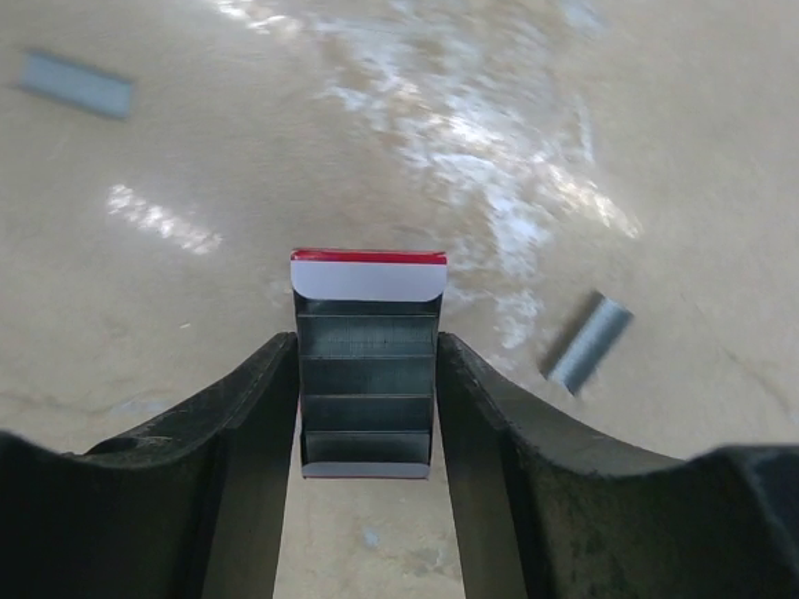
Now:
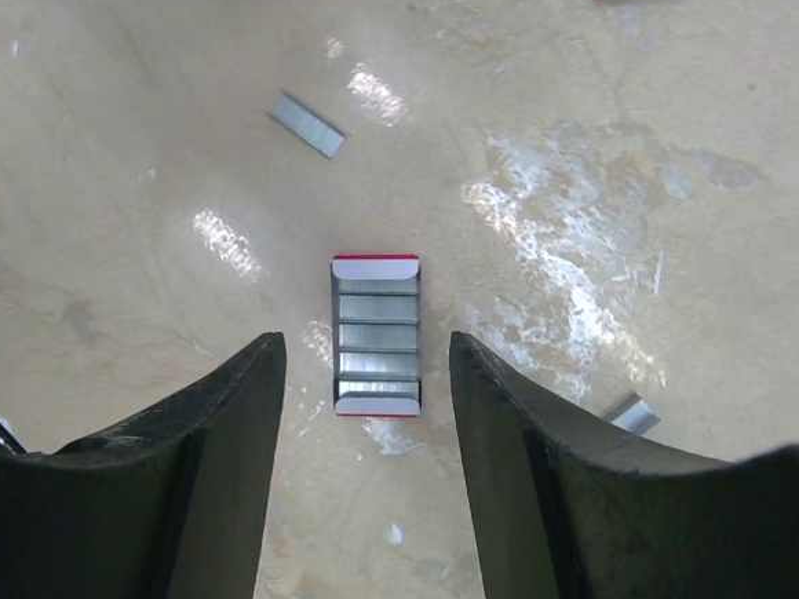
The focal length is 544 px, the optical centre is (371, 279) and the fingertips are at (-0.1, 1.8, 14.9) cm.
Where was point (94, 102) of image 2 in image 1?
out of view
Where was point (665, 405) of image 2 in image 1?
[637, 294]
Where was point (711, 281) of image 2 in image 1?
[654, 124]
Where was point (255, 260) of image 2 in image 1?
[81, 281]
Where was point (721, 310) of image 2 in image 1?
[675, 158]
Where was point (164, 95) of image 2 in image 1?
out of view
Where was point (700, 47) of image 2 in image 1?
out of view
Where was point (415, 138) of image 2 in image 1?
[221, 55]
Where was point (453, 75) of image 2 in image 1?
out of view
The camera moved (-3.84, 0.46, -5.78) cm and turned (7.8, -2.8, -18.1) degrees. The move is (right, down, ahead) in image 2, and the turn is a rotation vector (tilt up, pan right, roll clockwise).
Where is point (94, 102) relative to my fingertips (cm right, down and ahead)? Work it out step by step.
Match in image 1: out of view, so can't triangulate
Estimated depth ≈ 25.6 cm
Right of the camera ≈ -13.2 cm
Down from the camera ≈ -8.4 cm
From the fingertips = (right, down, depth) - fingertips = (-13.2, -8.4, 25.6) - (-0.1, 1.8, 14.9) = (-13.1, -10.2, 10.7) cm
Is that point where the fingertips would close? no
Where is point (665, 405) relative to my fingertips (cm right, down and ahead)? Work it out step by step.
Match in image 1: (637, 294)
Lens distortion: small
With the camera's turn undone = (637, 294) rotated by (-7.8, 2.8, 18.1) degrees = (646, 460)
Shift in y = 460 - 405 = 55 px
Pixels from centre = 460 - 279 = 181 px
Depth = (focal length × move down - pixels from centre × move ahead) / shift = (544 × 0.46 - 181 × (-5.78)) / 55 = (250.24 - (-1046.18)) / 55 = 1296.42 / 55 = 23.6 cm
Right of the camera = (x - centre x) × depth / focal length = (665 - 371) × 23.6 / 544 = 12.8 cm
Down from the camera = (y - centre y) × depth / focal length = (405 - 279) × 23.6 / 544 = 5.5 cm
From the fingertips = (right, down, depth) - fingertips = (12.8, 5.5, 23.6) - (-0.1, 1.8, 14.9) = (12.9, 3.7, 8.7) cm
Is that point where the fingertips would close? no
